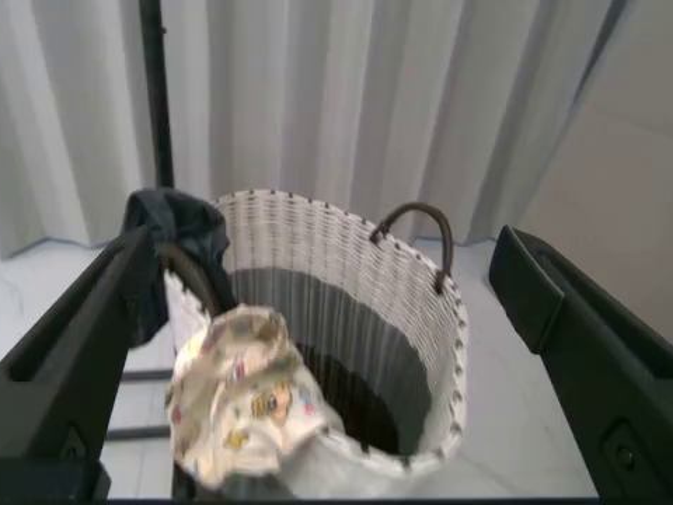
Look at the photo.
> By how much does the camera's distance to the spot at [313, 35] exceed its distance to the spot at [340, 359]? Answer in a sentence.
I'd say 27.7 centimetres.
> Need depth of the spot at [53, 76] from the camera. Answer in a sentence.
It's 101.6 centimetres away.
> depth from camera for the spot at [135, 139]
Tell me briefly.
111.4 centimetres, roughly.
> Along the viewing direction, how far away is the spot at [478, 469]? Tell me briefly.
About 86.2 centimetres.
> the depth at the spot at [91, 244]? Tell me briefly.
125.2 centimetres.
> Work out how far the spot at [53, 76] is from the spot at [135, 139]. Answer in a sentence.
My estimate is 23.1 centimetres.
> I want to know how far the spot at [340, 359] is from the spot at [502, 150]. Tell me briefly.
Close to 90.4 centimetres.
